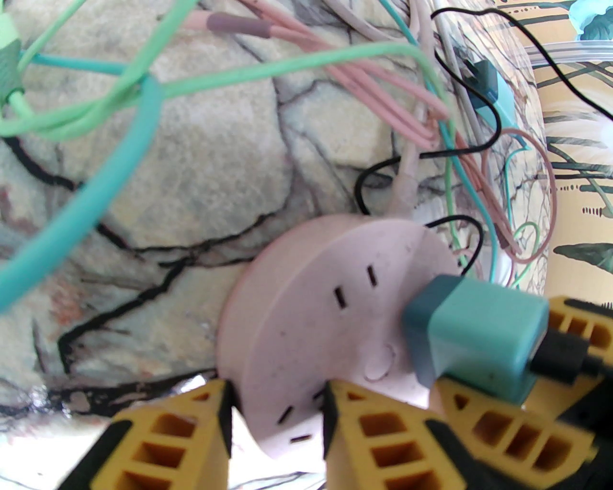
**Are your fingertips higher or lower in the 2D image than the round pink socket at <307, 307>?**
lower

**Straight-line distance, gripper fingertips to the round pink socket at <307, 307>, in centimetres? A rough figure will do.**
3 centimetres

